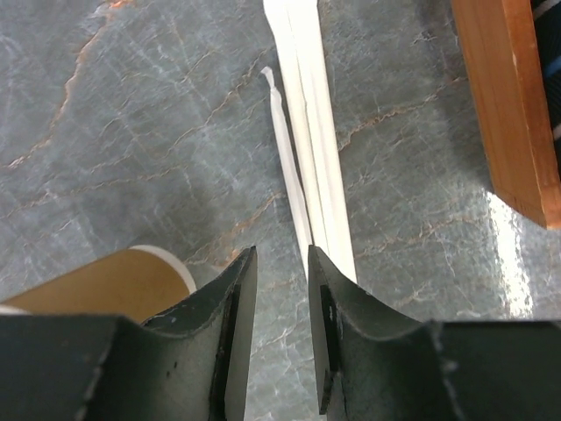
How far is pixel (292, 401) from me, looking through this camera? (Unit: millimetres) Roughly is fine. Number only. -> 226
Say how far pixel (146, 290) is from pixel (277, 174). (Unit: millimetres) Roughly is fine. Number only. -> 88
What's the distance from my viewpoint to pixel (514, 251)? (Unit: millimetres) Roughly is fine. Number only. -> 167
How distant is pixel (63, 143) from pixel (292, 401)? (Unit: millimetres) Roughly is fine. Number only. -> 217
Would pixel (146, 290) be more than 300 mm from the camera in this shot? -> No.
